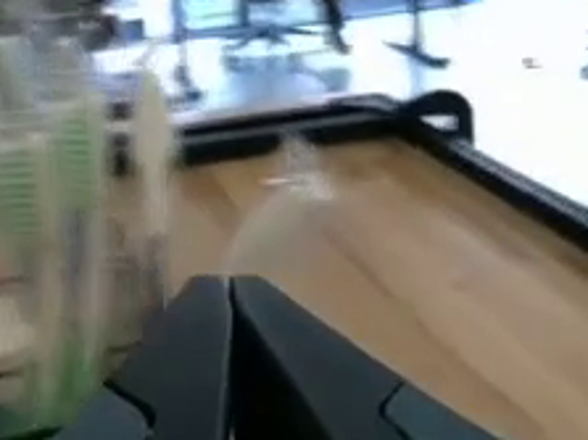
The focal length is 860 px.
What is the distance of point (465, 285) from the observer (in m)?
0.536

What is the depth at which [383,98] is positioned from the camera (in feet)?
2.764

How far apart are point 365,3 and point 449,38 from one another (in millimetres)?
450

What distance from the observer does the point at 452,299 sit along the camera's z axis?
51.9 cm

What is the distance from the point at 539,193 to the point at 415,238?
3.84 inches

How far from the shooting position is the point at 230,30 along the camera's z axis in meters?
3.912

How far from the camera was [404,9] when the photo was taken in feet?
14.471

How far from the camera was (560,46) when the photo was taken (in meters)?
4.185

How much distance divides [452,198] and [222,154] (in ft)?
0.703

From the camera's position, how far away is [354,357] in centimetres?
8.3

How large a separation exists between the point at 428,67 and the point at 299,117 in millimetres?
3410

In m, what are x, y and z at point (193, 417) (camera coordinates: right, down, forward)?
(-0.008, 0.016, 0.069)

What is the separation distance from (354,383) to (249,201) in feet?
1.968

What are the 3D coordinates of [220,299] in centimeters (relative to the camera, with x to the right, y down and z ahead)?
(-0.9, 0.9, 9.8)

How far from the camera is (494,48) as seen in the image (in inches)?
167.29

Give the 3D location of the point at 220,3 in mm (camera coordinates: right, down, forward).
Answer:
(-341, -988, 3861)

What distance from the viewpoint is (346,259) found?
57.6 cm
